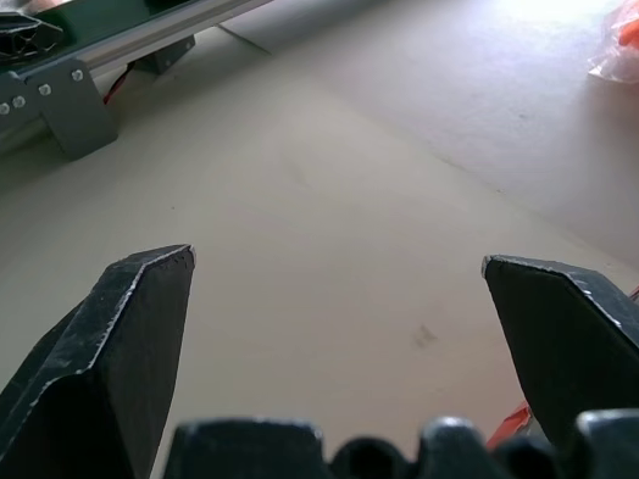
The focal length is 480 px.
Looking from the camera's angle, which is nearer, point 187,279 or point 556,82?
point 187,279

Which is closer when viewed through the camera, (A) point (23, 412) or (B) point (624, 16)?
(A) point (23, 412)

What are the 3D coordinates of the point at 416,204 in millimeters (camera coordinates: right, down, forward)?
(53, -20, 267)

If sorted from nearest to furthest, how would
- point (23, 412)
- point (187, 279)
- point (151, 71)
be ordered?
point (23, 412), point (187, 279), point (151, 71)

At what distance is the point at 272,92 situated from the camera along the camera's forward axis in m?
0.363

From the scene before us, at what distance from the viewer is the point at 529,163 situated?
0.929 feet

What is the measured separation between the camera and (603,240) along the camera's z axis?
0.240 metres

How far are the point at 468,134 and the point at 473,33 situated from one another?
13.9 centimetres

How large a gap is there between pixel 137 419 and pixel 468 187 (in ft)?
0.789

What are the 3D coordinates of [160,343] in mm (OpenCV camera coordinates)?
(-26, 17, 78)

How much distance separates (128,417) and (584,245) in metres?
0.234

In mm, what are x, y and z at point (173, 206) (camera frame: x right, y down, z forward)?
(-86, -20, 281)

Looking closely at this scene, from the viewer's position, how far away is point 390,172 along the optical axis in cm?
28.8

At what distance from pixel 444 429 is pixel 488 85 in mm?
335

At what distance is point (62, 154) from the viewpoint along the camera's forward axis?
1.076 ft

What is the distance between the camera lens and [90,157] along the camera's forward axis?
32.3cm

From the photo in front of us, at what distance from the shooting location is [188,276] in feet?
0.331

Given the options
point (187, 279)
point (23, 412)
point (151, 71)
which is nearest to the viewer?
point (23, 412)

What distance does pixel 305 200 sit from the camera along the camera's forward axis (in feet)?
0.904

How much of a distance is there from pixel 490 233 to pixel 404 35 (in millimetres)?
229

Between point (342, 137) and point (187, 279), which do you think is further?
point (342, 137)

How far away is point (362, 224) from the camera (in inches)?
10.17

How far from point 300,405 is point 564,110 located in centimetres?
25.9
